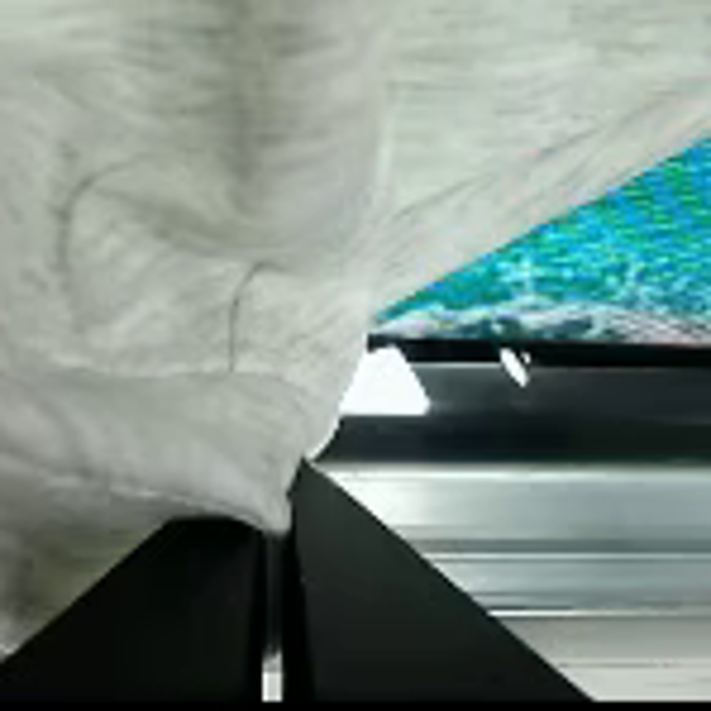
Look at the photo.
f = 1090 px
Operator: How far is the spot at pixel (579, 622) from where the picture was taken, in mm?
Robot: 237 mm
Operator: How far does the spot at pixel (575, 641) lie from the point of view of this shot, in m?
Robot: 0.238 m
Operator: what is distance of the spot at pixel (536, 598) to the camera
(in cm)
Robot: 23.3 cm
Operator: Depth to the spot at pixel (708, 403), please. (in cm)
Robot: 21.9 cm
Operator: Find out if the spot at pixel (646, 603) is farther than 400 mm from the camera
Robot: no
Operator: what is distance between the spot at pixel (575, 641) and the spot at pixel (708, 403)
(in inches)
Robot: 2.3 in
